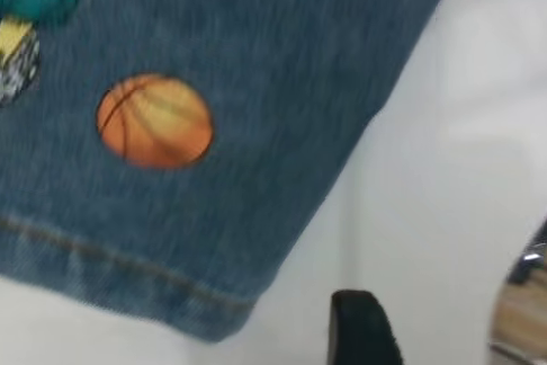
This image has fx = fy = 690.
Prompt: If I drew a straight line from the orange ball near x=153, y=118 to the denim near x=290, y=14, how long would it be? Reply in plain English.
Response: A string stretched from the orange ball near x=153, y=118 to the denim near x=290, y=14 would measure 4.2 centimeters.

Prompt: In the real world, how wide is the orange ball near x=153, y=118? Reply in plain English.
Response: Width-wise, the orange ball near x=153, y=118 comes in at 2.8 centimeters.

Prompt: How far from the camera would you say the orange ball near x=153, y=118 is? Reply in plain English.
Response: The orange ball near x=153, y=118 lies at roughly 17.2 centimeters from the camera.

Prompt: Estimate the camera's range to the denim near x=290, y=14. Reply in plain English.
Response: From where the picture was taken, the denim near x=290, y=14 is about 16.3 centimeters away.

